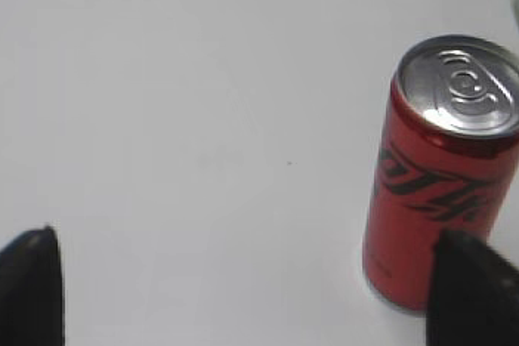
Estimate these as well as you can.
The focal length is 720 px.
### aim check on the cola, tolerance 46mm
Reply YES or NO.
NO

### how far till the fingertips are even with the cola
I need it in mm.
148mm

